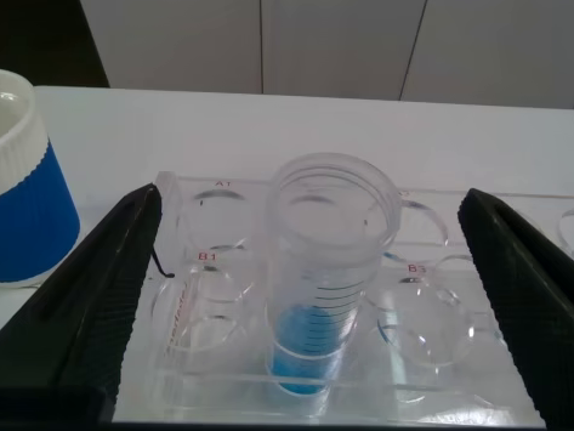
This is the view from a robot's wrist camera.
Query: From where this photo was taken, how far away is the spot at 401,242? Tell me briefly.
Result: Roughly 8.7 inches from the viewpoint.
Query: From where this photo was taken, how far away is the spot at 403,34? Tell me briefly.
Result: Roughly 39.6 inches from the viewpoint.
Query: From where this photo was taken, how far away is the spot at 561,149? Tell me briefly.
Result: Roughly 11.3 inches from the viewpoint.
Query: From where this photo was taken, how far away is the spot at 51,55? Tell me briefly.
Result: Roughly 74.8 inches from the viewpoint.
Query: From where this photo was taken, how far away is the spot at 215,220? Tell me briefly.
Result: Roughly 6.3 inches from the viewpoint.
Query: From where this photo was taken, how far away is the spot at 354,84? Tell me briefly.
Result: Roughly 43.9 inches from the viewpoint.
